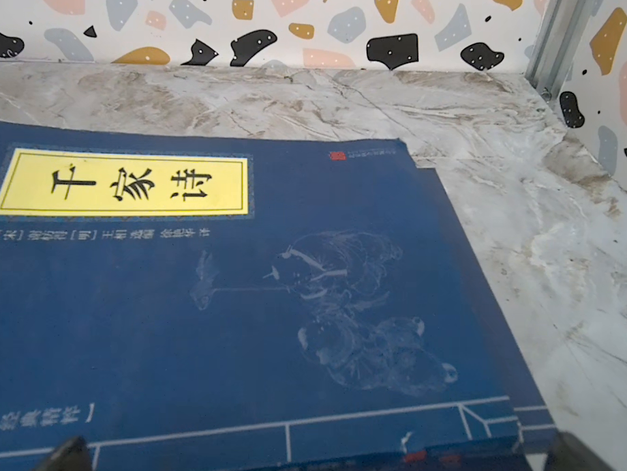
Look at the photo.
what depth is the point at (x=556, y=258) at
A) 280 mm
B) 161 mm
A
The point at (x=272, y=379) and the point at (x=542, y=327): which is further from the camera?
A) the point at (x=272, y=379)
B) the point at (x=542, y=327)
B
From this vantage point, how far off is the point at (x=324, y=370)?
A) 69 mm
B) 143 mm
B
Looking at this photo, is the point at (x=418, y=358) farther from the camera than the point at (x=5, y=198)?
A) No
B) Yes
A
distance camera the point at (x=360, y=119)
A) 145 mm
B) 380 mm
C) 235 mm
B
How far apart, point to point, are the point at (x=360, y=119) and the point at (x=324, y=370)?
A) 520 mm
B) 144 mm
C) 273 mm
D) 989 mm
C
